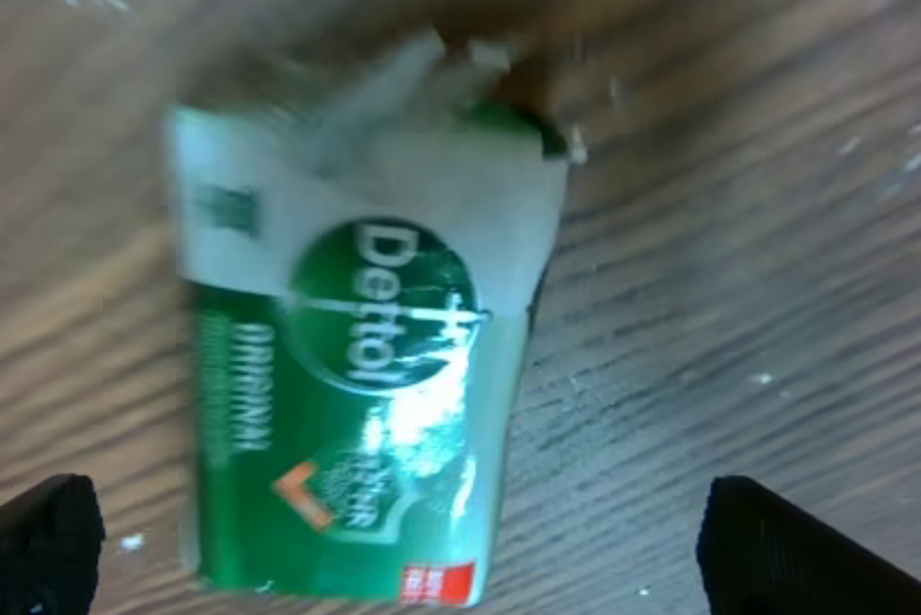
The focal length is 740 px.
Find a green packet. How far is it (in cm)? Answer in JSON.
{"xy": [373, 184], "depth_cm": 10.0}
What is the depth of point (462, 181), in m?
0.10
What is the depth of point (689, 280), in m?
0.13
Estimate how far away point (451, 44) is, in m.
0.12
